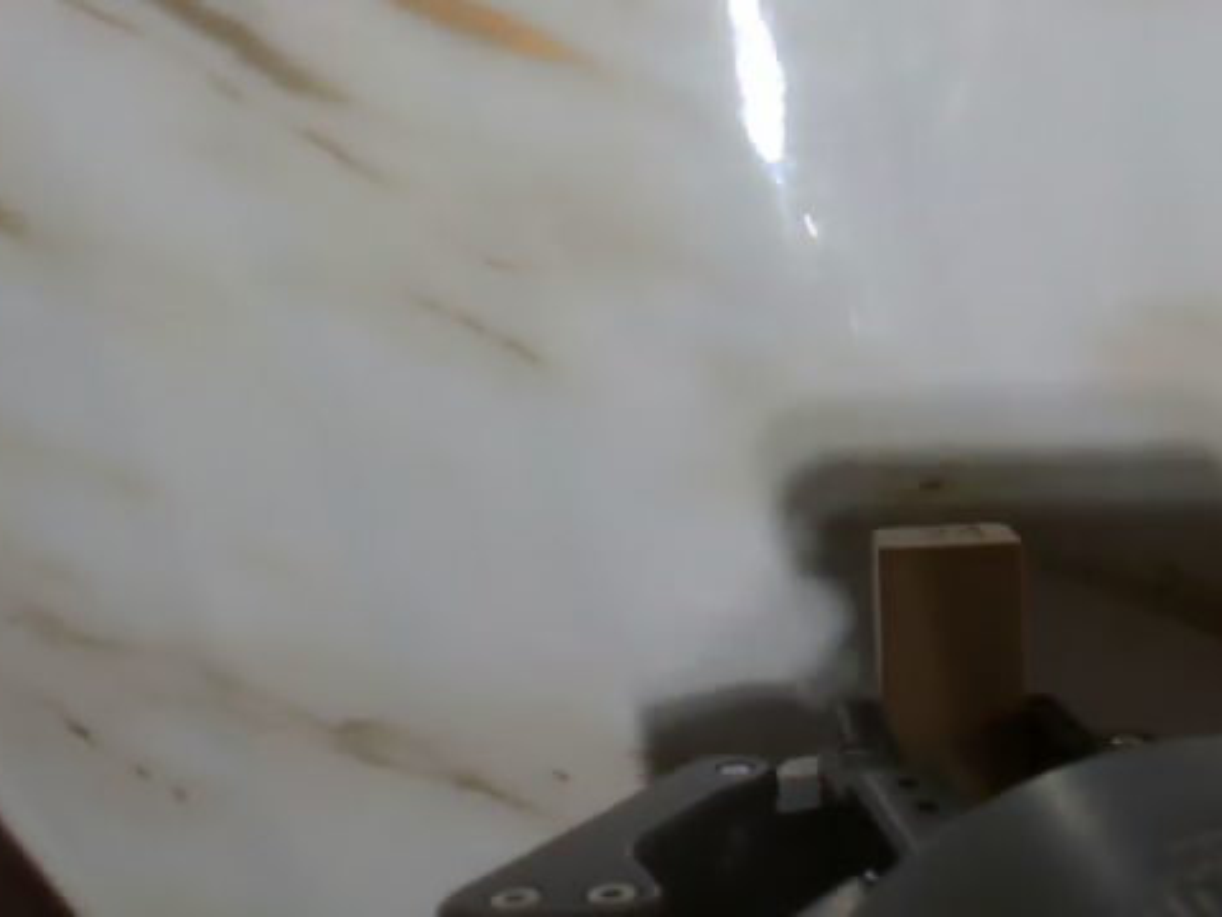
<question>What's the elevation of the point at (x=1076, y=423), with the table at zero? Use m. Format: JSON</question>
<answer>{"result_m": 0.000}</answer>
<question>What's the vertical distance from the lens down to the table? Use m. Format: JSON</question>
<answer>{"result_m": 0.245}</answer>
